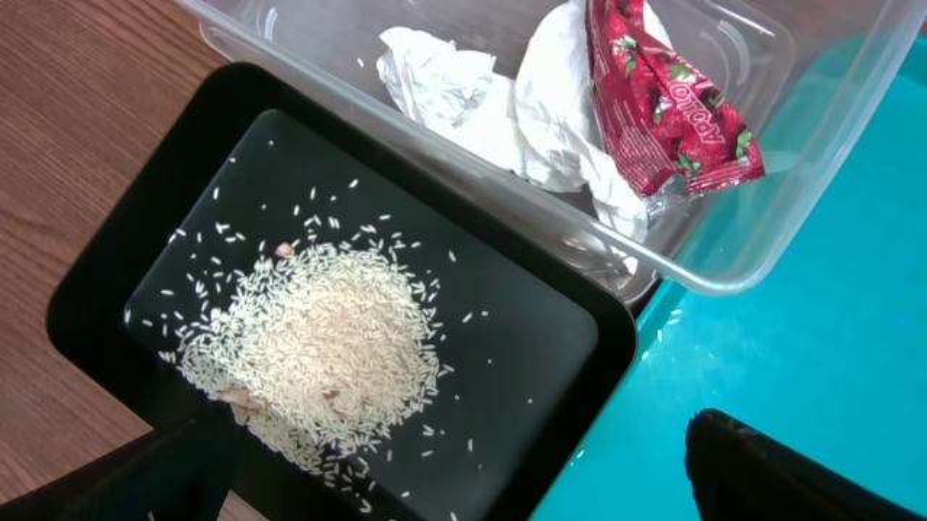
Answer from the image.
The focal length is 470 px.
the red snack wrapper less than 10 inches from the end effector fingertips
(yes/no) Yes.
